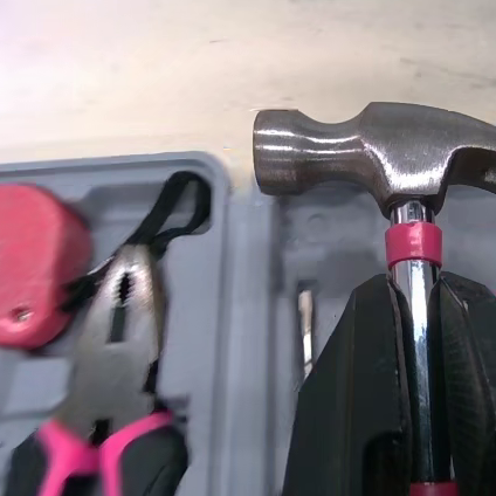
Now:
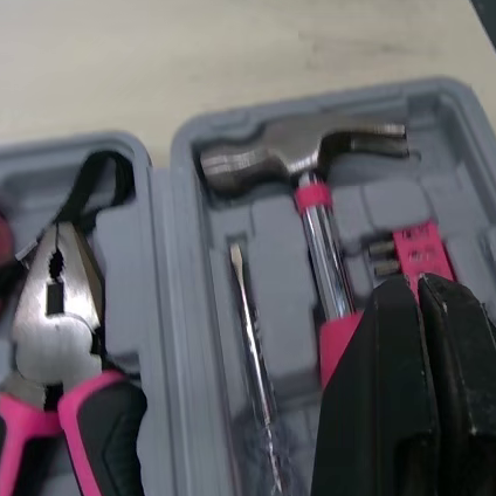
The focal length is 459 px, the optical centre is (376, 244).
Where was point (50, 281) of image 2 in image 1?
[116, 304]
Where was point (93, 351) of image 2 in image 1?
[144, 388]
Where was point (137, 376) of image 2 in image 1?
[185, 423]
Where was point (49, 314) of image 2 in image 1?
[108, 341]
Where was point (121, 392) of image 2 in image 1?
[165, 440]
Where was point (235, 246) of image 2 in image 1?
[306, 292]
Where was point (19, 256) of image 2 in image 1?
[92, 272]
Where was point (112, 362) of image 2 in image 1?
[163, 402]
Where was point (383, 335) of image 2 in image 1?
on the gripper
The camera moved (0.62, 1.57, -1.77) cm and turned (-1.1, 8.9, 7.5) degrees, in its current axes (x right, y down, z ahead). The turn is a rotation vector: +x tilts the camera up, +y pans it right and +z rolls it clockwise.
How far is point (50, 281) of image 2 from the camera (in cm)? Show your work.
Same point in image 1: (116, 304)
Lens distortion: too large to triangulate
Depth ≈ 14.3 cm
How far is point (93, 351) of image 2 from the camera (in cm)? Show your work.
Same point in image 1: (144, 388)
Lens distortion: too large to triangulate
Depth ≈ 13.6 cm
